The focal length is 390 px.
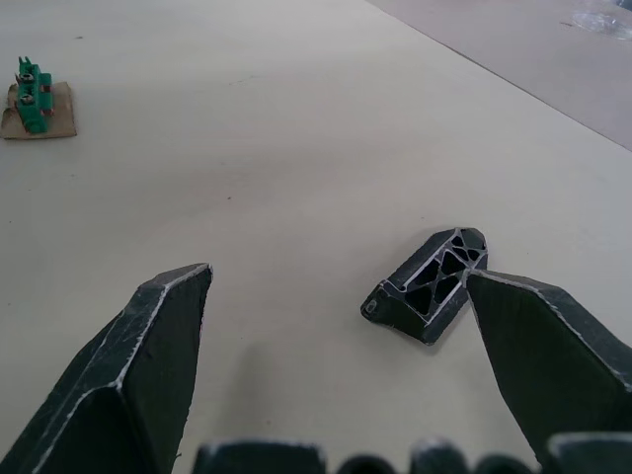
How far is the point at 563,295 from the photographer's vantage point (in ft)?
0.242

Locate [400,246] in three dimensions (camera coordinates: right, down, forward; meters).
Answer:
(0.036, 0.004, 0.170)

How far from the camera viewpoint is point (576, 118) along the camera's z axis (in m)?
0.278

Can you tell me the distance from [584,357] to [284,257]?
112mm

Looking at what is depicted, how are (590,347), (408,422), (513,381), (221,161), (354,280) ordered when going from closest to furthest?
1. (590,347)
2. (513,381)
3. (408,422)
4. (354,280)
5. (221,161)

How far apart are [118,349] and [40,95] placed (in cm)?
19.4

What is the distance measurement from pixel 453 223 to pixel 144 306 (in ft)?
0.491

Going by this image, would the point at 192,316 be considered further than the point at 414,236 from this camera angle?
No

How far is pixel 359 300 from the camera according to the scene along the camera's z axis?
0.149 m

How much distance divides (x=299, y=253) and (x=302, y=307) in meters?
0.026

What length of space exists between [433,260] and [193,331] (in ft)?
0.327

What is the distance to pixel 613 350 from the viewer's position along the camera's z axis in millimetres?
62

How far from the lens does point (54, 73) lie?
228 mm

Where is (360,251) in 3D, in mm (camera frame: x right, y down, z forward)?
(18, 6, 166)

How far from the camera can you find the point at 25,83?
19.2 cm

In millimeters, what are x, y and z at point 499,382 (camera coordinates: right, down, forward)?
(42, 33, 89)

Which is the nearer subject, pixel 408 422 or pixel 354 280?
pixel 408 422

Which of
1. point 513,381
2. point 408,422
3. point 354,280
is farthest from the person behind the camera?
point 354,280

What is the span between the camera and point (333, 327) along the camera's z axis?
140 millimetres

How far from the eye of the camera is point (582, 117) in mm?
281

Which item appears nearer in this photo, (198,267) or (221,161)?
(198,267)

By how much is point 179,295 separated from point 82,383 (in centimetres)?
2.5

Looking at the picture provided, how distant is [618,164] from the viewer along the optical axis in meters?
0.241
